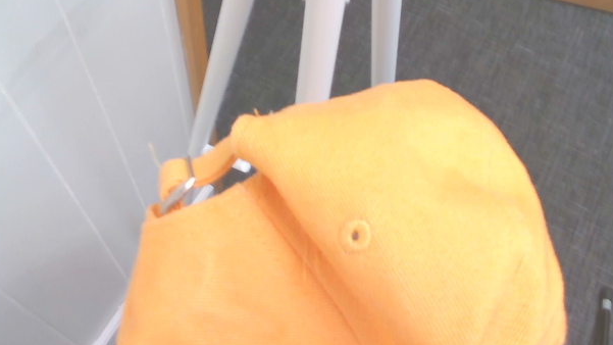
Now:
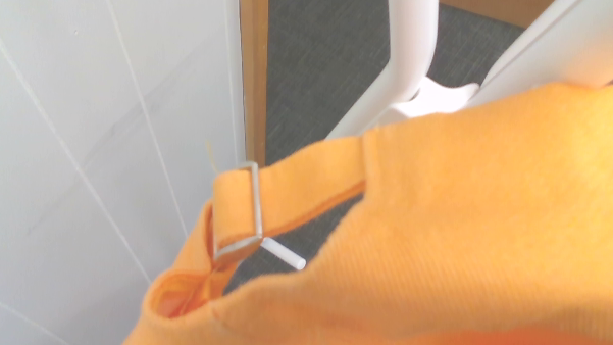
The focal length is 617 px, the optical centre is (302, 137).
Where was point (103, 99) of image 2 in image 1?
[21, 11]
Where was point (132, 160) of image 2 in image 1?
[64, 92]
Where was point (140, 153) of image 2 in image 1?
[72, 85]
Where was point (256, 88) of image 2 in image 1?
[192, 23]
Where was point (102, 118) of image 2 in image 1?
[23, 35]
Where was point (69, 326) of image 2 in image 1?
[19, 283]
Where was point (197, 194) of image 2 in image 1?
[144, 145]
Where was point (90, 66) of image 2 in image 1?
out of view
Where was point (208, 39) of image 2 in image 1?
out of view
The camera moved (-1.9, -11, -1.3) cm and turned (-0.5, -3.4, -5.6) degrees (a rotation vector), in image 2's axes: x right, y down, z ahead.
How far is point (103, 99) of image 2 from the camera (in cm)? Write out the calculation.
In image 1: (21, 11)
Lens distortion: small
With the camera's turn undone = (21, 11) rotated by (0.5, 3.4, 5.6) degrees = (77, -16)
Parallax in y = -16 - 99 = -115 px
Pixels from centre = -16 - 137 = -153 px
Depth = (focal length * move down - pixels from centre * move ahead) / parallax = (617 * (-11) - (-153) * (-1.3)) / (-115) = (-6787 - 198.9) / (-115) = -6985.9 / (-115) = 60.7 cm
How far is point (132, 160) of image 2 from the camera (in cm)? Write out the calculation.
In image 1: (64, 92)
Lens distortion: small
With the camera's turn undone = (64, 92) rotated by (0.5, 3.4, 5.6) degrees = (111, 67)
Parallax in y = 67 - 160 = -93 px
Pixels from centre = 67 - 137 = -70 px
Depth = (focal length * move down - pixels from centre * move ahead) / parallax = (617 * (-11) - (-70) * (-1.3)) / (-93) = (-6787 - 91) / (-93) = -6878 / (-93) = 74.0 cm
